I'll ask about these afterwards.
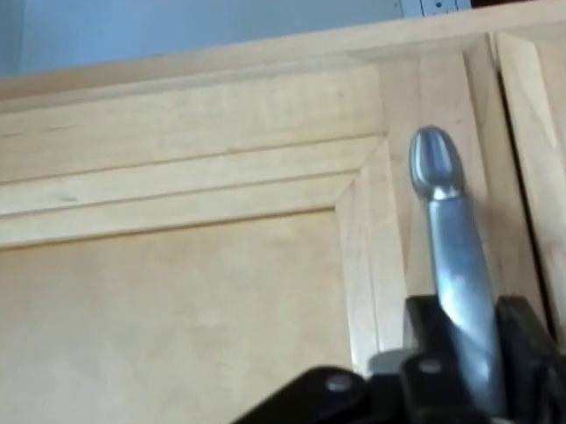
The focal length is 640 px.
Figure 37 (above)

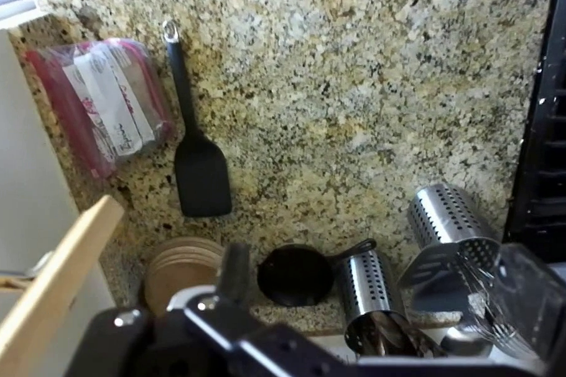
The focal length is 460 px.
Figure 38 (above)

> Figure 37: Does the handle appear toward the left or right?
right
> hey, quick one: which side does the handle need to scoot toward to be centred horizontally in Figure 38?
right
